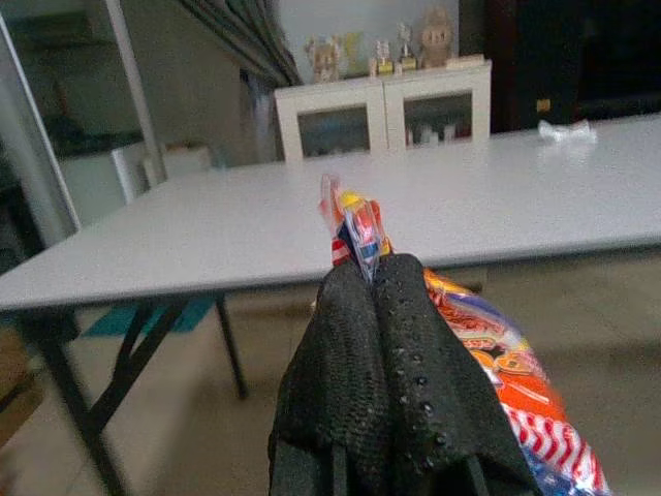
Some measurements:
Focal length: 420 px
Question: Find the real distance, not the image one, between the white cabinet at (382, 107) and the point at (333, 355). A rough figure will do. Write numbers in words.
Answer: One thousand three hundred three millimetres.

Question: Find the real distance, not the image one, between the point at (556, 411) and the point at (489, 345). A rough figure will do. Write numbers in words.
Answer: Twenty-four millimetres.

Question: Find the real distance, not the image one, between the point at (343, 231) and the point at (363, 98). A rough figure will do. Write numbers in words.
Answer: One thousand two hundred fifty-three millimetres.

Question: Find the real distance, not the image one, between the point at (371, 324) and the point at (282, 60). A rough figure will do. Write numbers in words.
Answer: One thousand five hundred forty-three millimetres.

